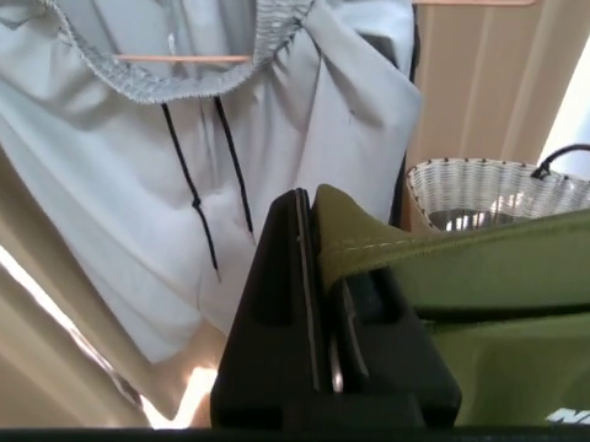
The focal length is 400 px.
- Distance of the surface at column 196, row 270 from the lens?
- Roughly 0.490 m.
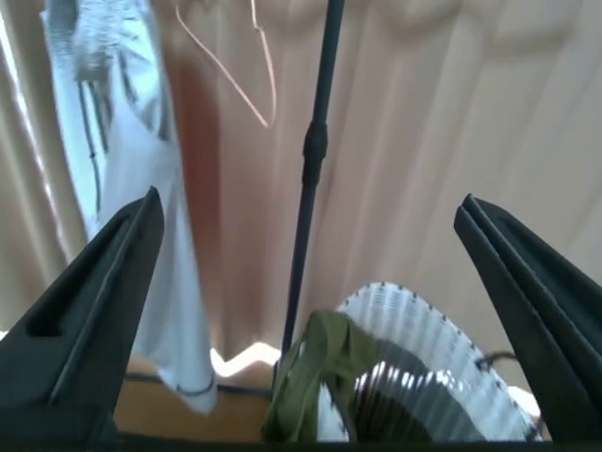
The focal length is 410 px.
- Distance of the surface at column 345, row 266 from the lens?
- Roughly 0.942 m.
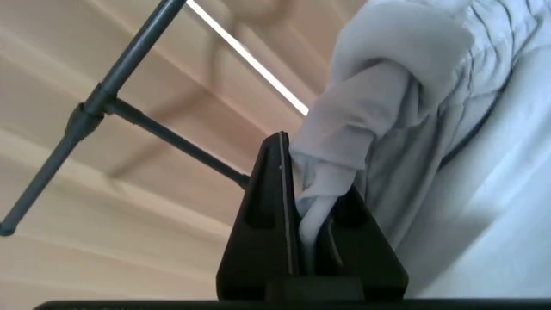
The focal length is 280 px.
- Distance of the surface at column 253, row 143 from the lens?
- Roughly 0.712 m.
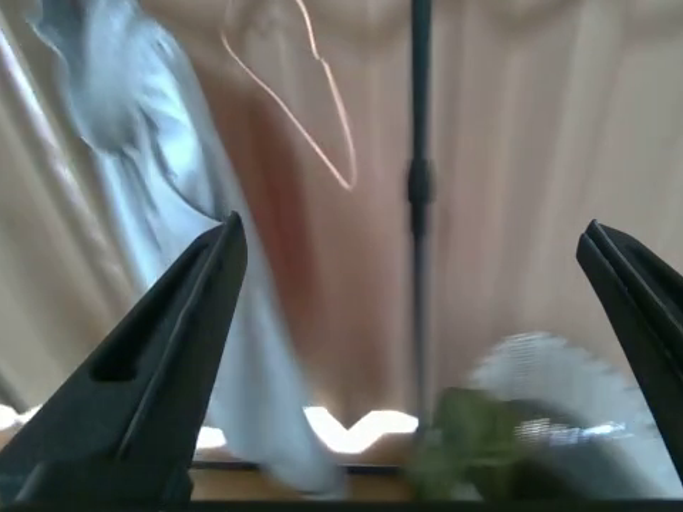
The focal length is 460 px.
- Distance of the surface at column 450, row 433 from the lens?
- Roughly 0.561 m.
